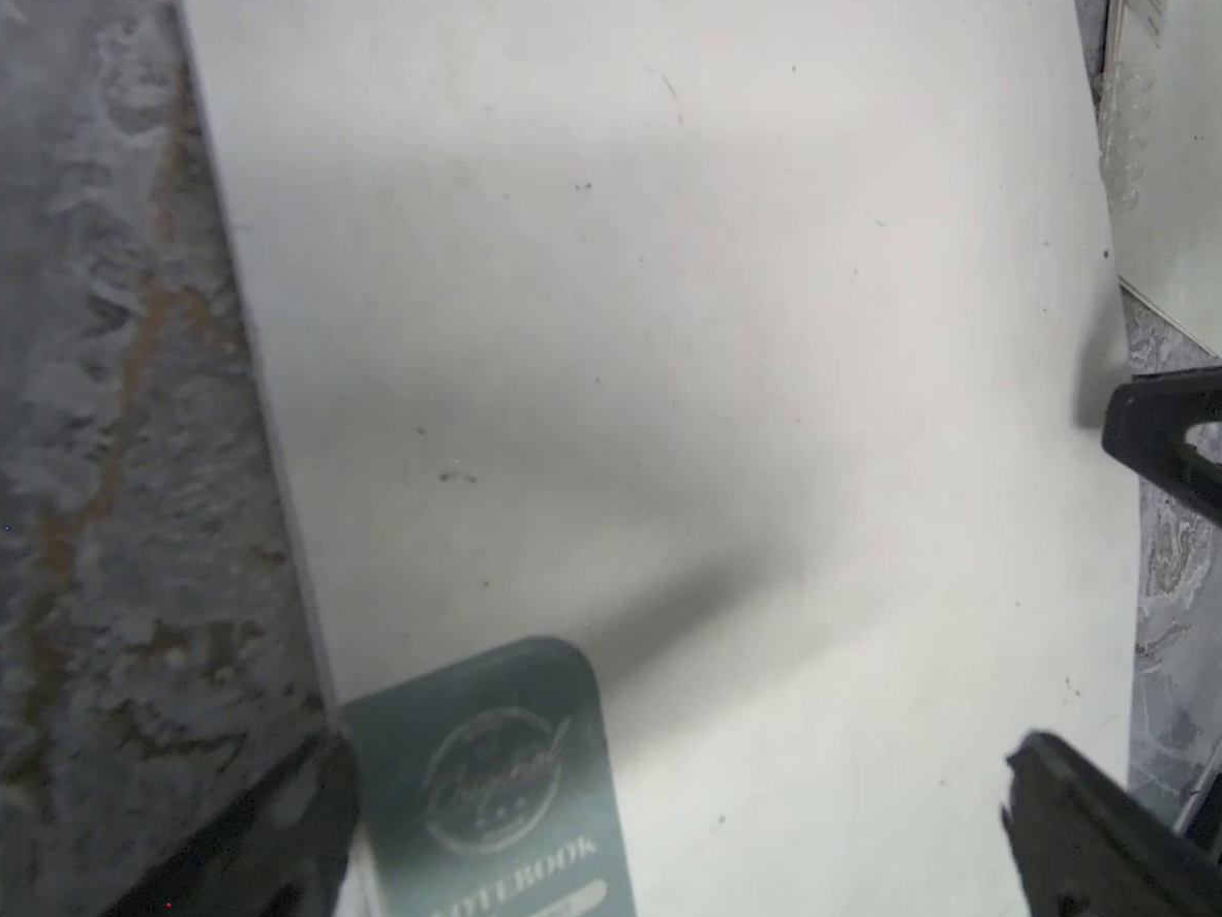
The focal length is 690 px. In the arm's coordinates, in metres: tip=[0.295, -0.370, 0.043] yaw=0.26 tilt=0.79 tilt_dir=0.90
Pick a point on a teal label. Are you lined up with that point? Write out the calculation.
Teal label: pixel (492, 828)
Going straight down, the gripper lands at: (582, 699)
Gap right in the image ≈ -0.016 m
Gap up in the image ≈ -0.016 m
Image right, in the arm's axes = (cos(yaw), sin(yaw)) = (cos(0.26), sin(0.26)) = (0.966, 0.257)
Image up, in the arm's axes = (-sin(yaw), cos(yaw)) = (-0.257, 0.966)
Move = gap right × image right + gap up × image up = -0.016 × (0.966, 0.257) + (-0.016) × (-0.257, 0.966) = (-0.011, -0.020) m
Target = tip + move = (0.295, -0.370) + (-0.011, -0.020) = (0.284, -0.390) m
Length of the move = √((-0.011)² + (-0.020)²) = 0.023 m
Lined up (within 0.02 m)? 0.023 ≥ 0.02, so no
